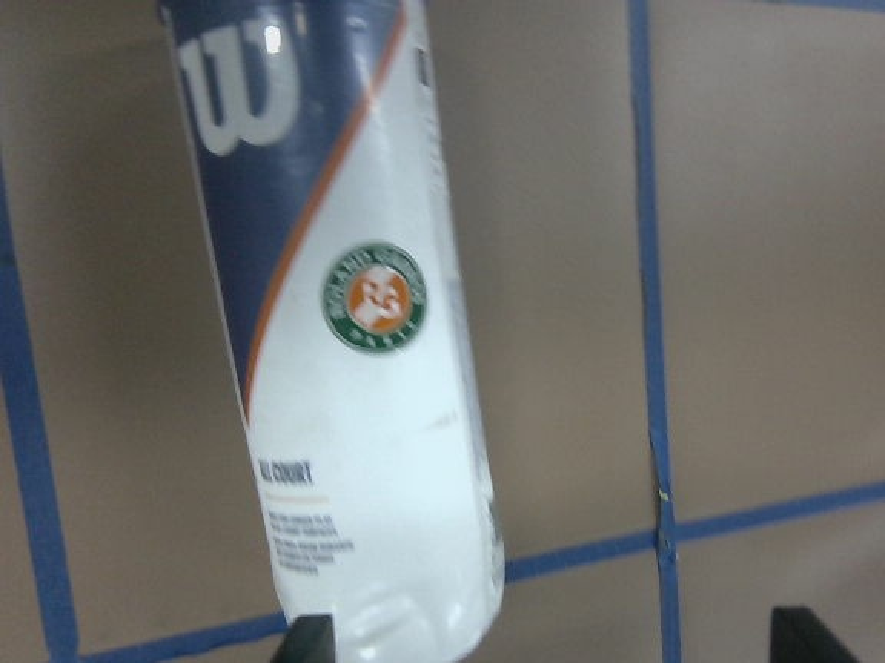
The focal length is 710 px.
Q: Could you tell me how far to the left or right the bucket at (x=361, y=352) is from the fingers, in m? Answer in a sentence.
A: Taken left-right from the claw, the bucket at (x=361, y=352) is located 0.048 metres left.
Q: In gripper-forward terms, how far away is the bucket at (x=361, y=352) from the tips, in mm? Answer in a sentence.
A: The fingertips would draw even with the bucket at (x=361, y=352) after a forward move of 37 millimetres.
